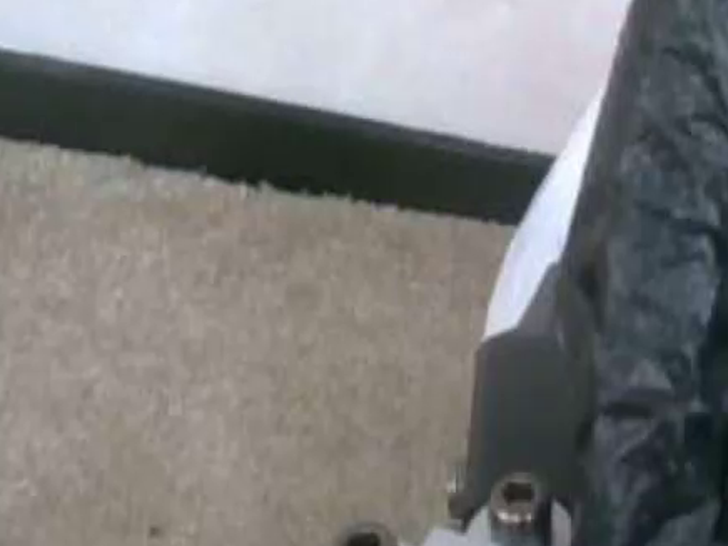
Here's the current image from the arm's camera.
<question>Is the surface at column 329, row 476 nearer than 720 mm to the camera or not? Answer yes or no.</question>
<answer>Yes.</answer>
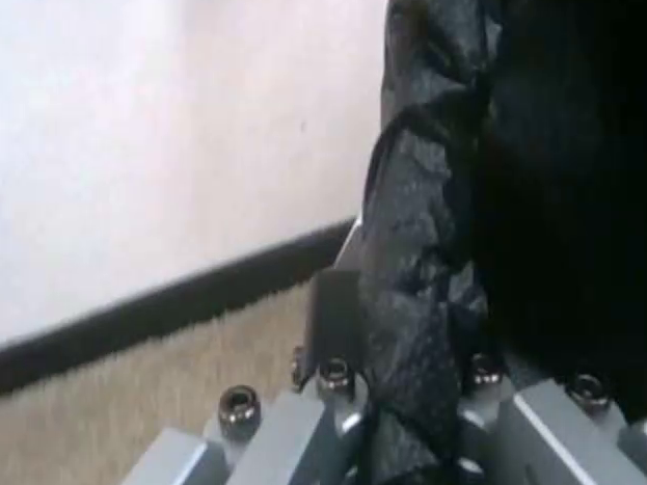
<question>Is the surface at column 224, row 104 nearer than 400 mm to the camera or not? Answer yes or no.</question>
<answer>No.</answer>
